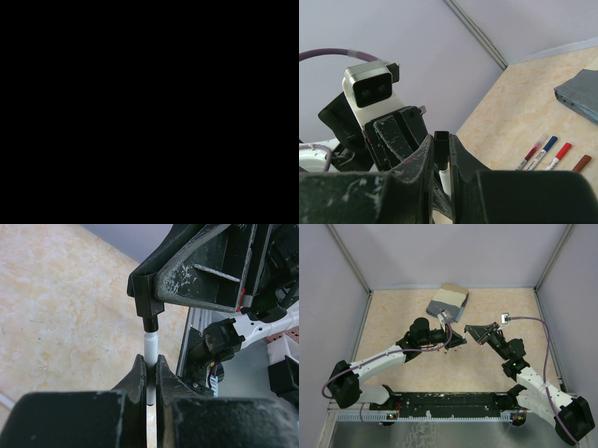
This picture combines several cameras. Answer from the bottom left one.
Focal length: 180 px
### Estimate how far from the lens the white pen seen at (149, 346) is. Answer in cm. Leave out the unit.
11.1

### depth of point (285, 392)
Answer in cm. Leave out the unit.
58.3

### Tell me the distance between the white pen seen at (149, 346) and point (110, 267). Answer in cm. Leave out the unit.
49.5

